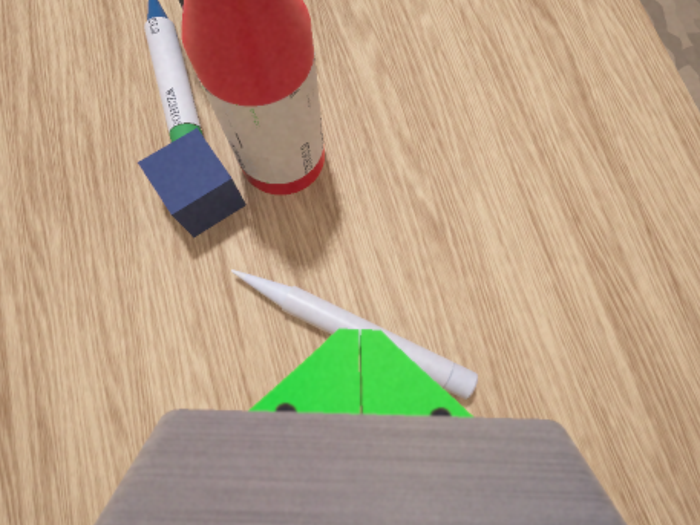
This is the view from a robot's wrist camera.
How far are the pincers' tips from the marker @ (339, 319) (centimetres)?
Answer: ~7.2 centimetres
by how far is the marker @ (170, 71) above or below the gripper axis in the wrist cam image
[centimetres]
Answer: 9.6 centimetres up
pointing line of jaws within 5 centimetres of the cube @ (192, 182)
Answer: no
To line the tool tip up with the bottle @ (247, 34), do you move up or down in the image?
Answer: up
